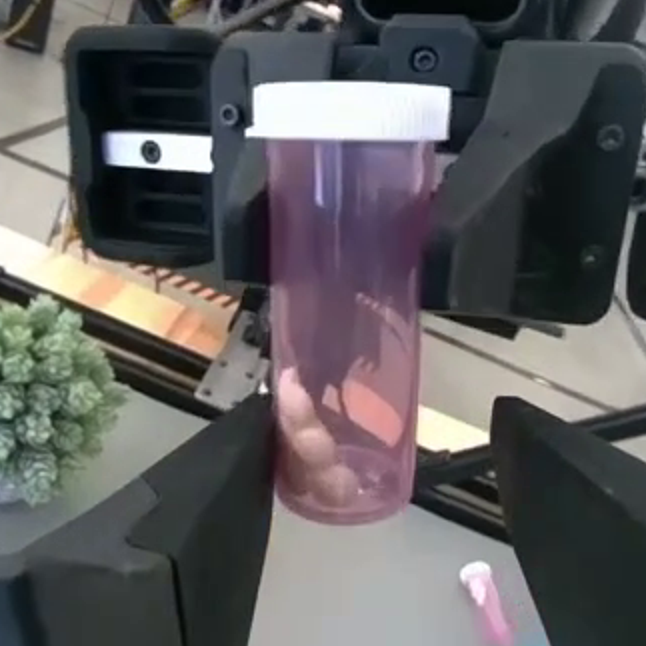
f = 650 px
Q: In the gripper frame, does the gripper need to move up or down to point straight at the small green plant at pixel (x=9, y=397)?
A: Down.
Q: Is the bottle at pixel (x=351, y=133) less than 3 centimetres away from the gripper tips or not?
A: Nope.
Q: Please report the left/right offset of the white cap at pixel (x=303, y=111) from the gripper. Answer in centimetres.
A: Left: 1.3 centimetres.
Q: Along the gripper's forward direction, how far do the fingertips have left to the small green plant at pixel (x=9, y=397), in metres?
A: 0.253 metres.
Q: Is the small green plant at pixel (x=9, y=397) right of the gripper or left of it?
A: Left.
